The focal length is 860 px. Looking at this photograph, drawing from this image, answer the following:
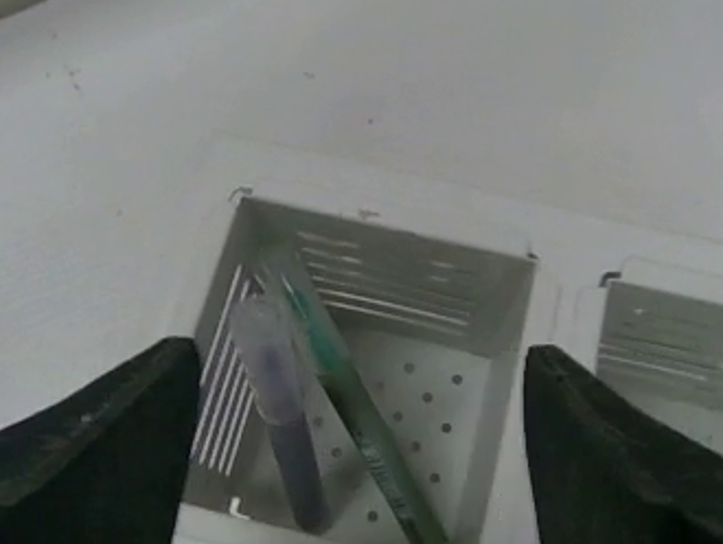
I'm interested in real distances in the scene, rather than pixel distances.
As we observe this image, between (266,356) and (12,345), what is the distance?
0.164 metres

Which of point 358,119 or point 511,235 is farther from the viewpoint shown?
point 358,119

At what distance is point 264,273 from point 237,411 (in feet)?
0.128

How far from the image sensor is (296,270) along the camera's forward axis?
0.743ft

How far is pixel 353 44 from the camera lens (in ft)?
1.226

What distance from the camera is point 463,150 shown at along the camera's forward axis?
14.01 inches

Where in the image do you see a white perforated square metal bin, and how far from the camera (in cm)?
(419, 268), 22.4 cm

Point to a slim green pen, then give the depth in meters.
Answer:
(371, 442), 0.254 meters

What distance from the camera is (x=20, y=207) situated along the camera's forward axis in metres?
0.353

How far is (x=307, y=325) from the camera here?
234 mm

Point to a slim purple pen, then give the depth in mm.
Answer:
[283,420], 226 mm

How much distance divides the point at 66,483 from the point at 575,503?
0.202 ft

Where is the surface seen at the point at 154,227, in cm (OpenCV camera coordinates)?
(-8.3, -1.8, 34.8)

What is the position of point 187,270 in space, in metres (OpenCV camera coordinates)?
(-0.041, 0.000, 0.204)

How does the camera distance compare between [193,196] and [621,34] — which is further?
[621,34]

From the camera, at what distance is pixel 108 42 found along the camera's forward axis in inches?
14.85

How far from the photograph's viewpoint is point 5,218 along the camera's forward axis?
1.153 feet

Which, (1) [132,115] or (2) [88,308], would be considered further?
(1) [132,115]

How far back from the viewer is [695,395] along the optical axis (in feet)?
0.910

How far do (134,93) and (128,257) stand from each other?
75 millimetres
